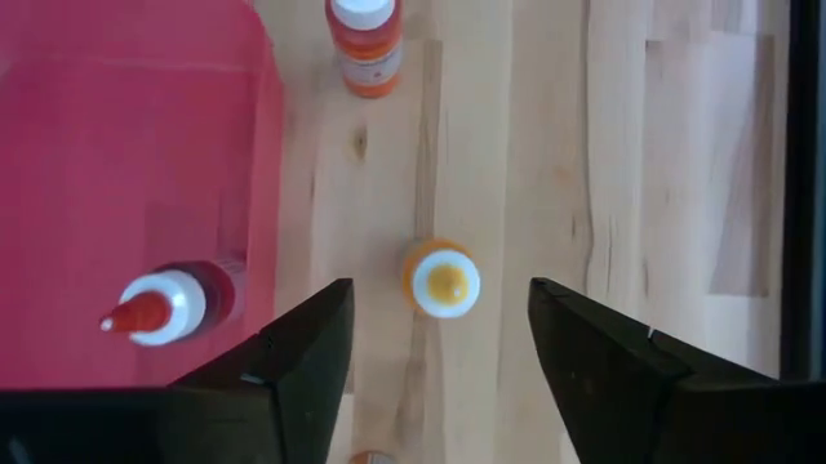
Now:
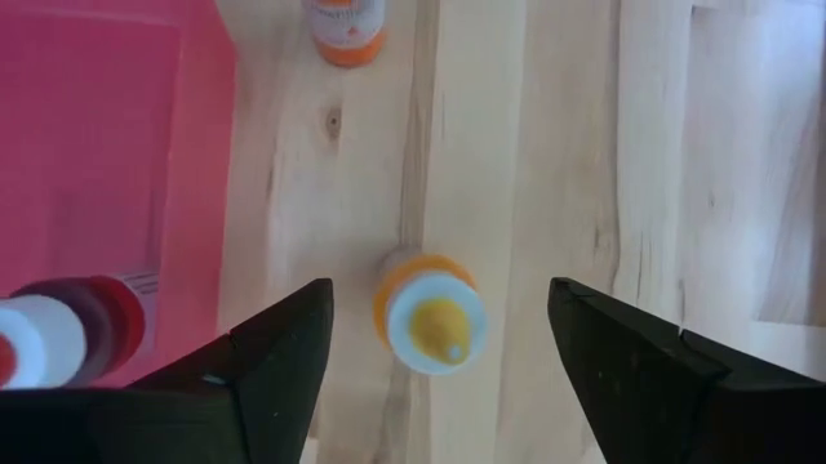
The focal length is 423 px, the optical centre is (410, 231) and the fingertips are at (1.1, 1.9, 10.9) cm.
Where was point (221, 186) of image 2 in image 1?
[276, 193]
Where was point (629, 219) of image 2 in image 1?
[599, 212]
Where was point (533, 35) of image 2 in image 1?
[517, 67]
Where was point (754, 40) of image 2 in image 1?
[698, 63]
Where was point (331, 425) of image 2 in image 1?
[363, 385]
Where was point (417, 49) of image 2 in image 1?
[425, 82]
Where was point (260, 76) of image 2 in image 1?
[302, 107]
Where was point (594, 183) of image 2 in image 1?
[570, 184]
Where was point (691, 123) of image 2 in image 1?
[648, 134]
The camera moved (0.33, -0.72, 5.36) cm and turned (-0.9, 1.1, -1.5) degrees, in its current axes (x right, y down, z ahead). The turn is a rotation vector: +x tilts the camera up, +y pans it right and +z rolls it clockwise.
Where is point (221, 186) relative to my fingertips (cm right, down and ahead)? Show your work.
In image 1: (276, 193)
Lens distortion: small
With the camera's turn undone = (276, 193) rotated by (0.9, -1.1, 1.5) degrees = (268, 182)
Parallax in x = 268 - 221 = 47 px
Pixels from centre = 268 - 410 = -142 px
Depth = (focal length × move right - pixels from centre × move ahead) / parallax = (423 × 0.33 - (-142) × 5.36) / 47 = (139.59 - (-761.12)) / 47 = 900.71 / 47 = 19.2 cm
Right of the camera = (x - centre x) × depth / focal length = (221 - 410) × 19.2 / 423 = -8.6 cm
Down from the camera = (y - centre y) × depth / focal length = (186 - 231) × 19.2 / 423 = -2.0 cm
From the fingertips = (right, down, depth) - fingertips = (-8.6, -2.0, 19.2) - (1.1, 1.9, 10.9) = (-9.7, -3.9, 8.3) cm
Between the fingers? no
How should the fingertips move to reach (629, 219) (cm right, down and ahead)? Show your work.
In image 1: (599, 212)
Lens distortion: small
With the camera's turn undone = (599, 212) rotated by (0.9, -1.1, 1.5) degrees = (590, 210)
Parallax in x = 590 - 629 = -39 px
Pixels from centre = 590 - 410 = 180 px
Depth = (focal length × move right - pixels from centre × move ahead) / parallax = (423 × 0.33 - 180 × 5.36) / (-39) = (139.59 - 964.8) / (-39) = -825.21 / (-39) = 21.2 cm
Right of the camera = (x - centre x) × depth / focal length = (629 - 410) × 21.2 / 423 = 11.0 cm
Down from the camera = (y - centre y) × depth / focal length = (219 - 231) × 21.2 / 423 = -0.6 cm
From the fingertips = (right, down, depth) - fingertips = (11.0, -0.6, 21.2) - (1.1, 1.9, 10.9) = (9.9, -2.5, 10.3) cm
Between the fingers? no
